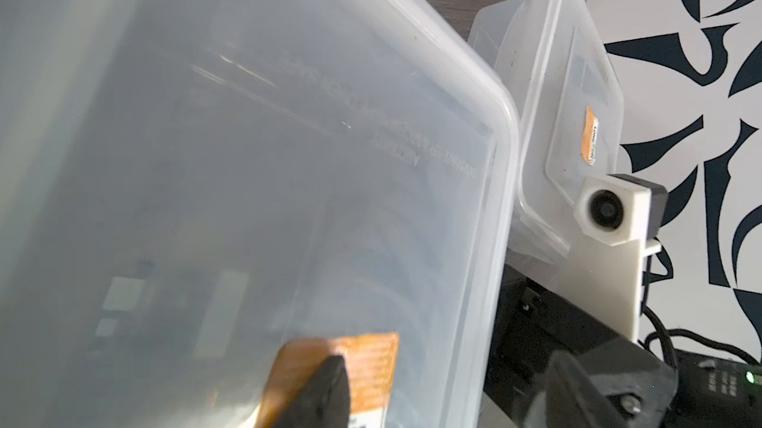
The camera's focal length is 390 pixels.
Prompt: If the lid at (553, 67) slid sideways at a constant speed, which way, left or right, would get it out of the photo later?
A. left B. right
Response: A

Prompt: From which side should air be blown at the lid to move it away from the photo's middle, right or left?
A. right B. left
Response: B

